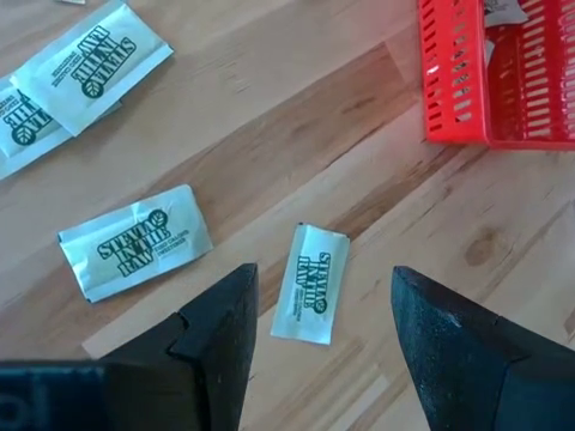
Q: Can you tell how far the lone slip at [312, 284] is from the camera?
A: Roughly 21.8 centimeters
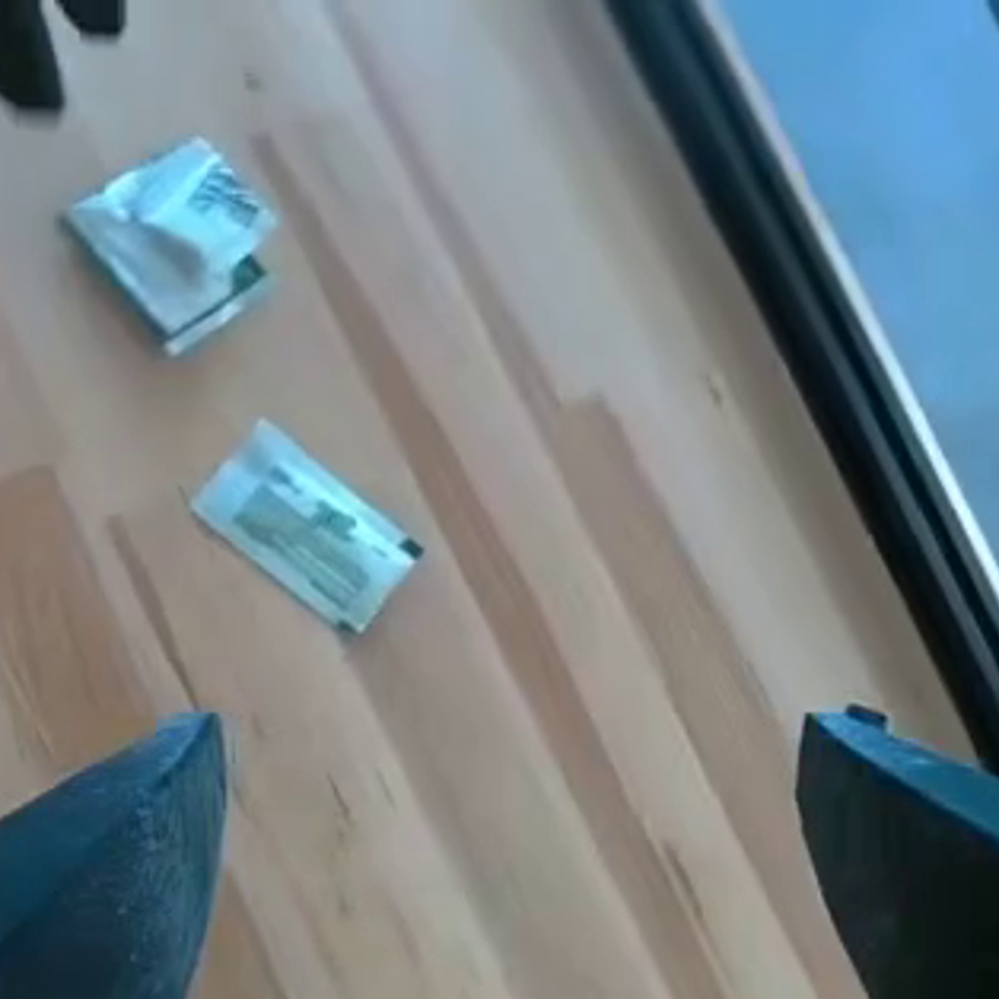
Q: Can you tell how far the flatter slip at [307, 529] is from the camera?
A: Roughly 30.7 centimeters
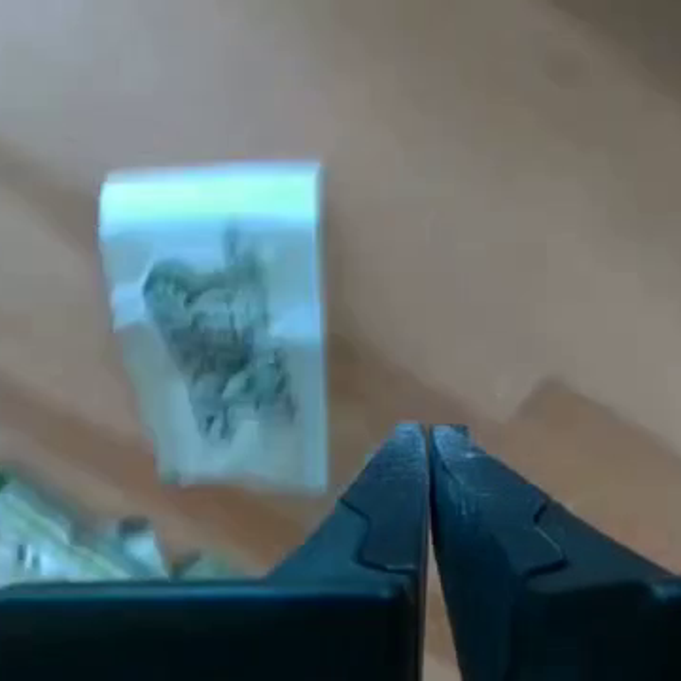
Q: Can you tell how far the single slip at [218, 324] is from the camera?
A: Roughly 10.3 centimeters
